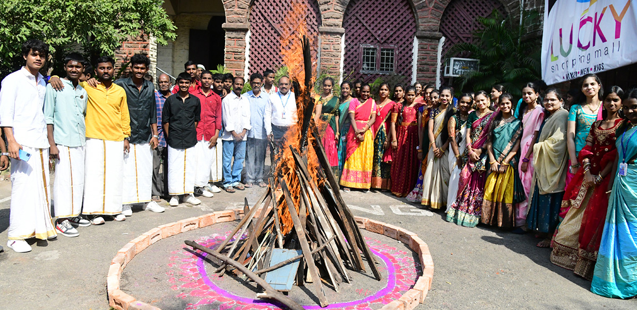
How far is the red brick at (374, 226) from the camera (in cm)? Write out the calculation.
Opposite edges: (365, 226), (384, 231)
True size: about 24.2 cm
Size in pixels = sqrt((384 - 365)^2 + (231 - 226)^2) = 20 px
Focal length: about 440 px
Distance = focal length * true size / size in pixels = 440 * 24.2 / 20 = 532.4 cm
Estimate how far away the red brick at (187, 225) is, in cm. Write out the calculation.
Opposite edges: (180, 227), (198, 222)
True size: about 22.7 cm
Size in pixels = sqrt((198 - 180)^2 + (227 - 222)^2) = 19 px
Distance = focal length * true size / size in pixels = 440 * 22.7 / 19 = 525.7 cm
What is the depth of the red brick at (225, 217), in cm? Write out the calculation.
Opposite edges: (214, 217), (235, 214)
True size: about 27.7 cm
Size in pixels = sqrt((235 - 214)^2 + (217 - 214)^2) = 21 px
Distance = focal length * true size / size in pixels = 440 * 27.7 / 21 = 580.4 cm
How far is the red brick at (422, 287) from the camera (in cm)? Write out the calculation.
Opposite edges: (430, 278), (419, 302)
True size: about 22.6 cm
Size in pixels = sqrt((430 - 419)^2 + (302 - 278)^2) = 26 px
Distance = focal length * true size / size in pixels = 440 * 22.6 / 26 = 382.5 cm
